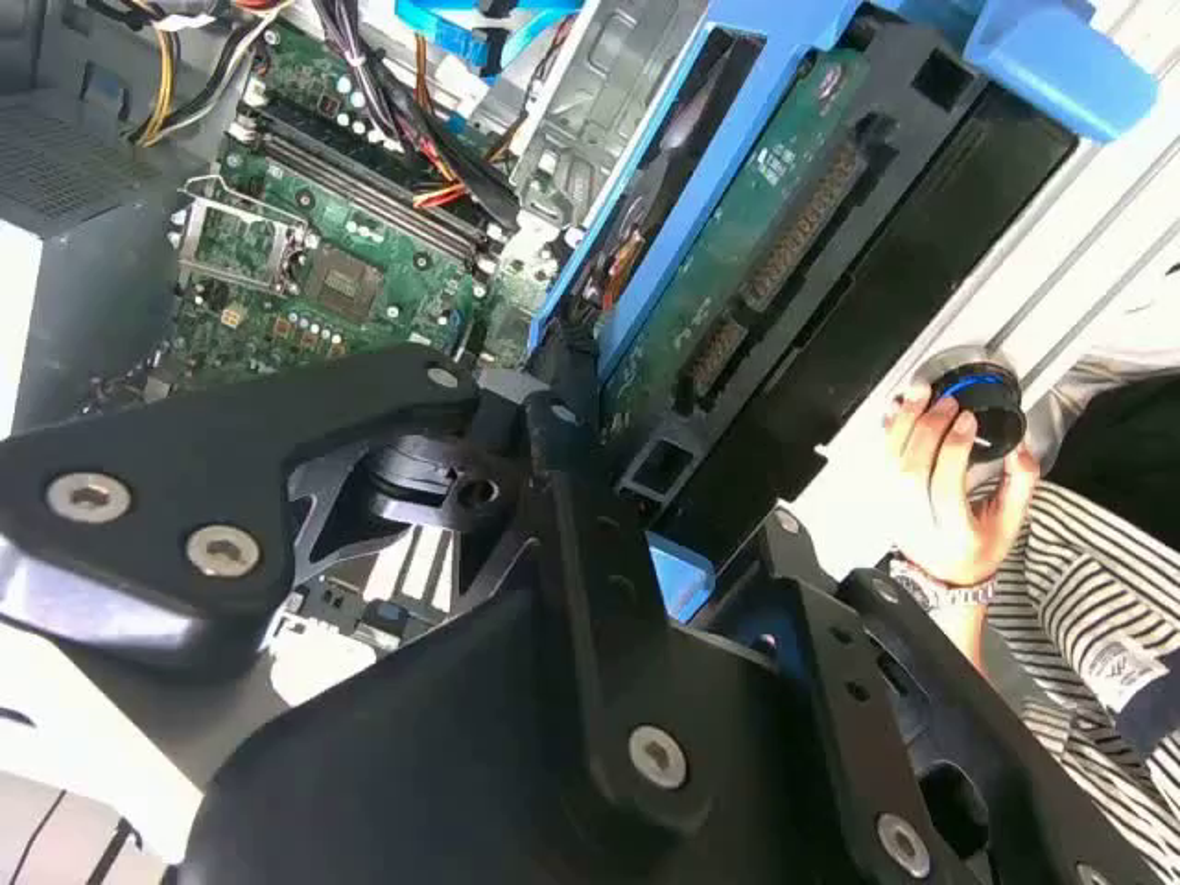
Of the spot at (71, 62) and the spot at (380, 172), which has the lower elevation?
The spot at (71, 62).
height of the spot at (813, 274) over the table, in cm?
35 centimeters.
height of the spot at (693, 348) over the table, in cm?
35 centimeters.
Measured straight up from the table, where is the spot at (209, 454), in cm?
39 centimeters.
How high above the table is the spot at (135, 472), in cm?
39 centimeters.
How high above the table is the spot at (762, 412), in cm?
35 centimeters.
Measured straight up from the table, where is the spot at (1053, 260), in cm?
0 centimeters.
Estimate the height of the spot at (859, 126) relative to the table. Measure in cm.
35 centimeters.
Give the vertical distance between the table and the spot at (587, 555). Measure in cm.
39 centimeters.
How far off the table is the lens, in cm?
45 centimeters.
